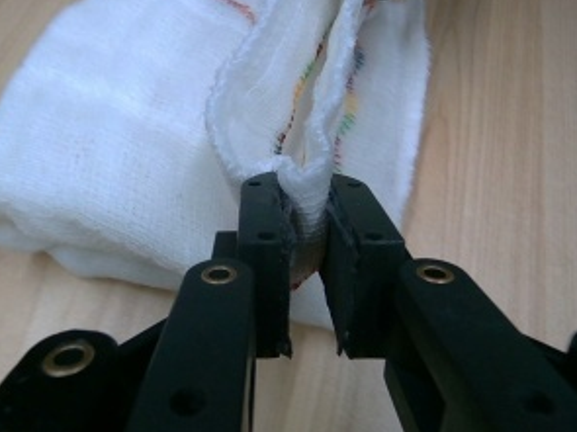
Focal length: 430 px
the spot at 349,292 camera distance: 82 mm
the cloth seen at 132,133 camera distance: 127 mm
the spot at 116,194 camera distance: 120 mm
the spot at 317,282 camera distance: 116 mm
the spot at 186,174 camera distance: 117 mm
the spot at 10,333 camera distance: 129 mm
the spot at 126,296 → the cloth seen at 132,133 length: 52 mm
the spot at 126,296 depth estimate: 135 mm
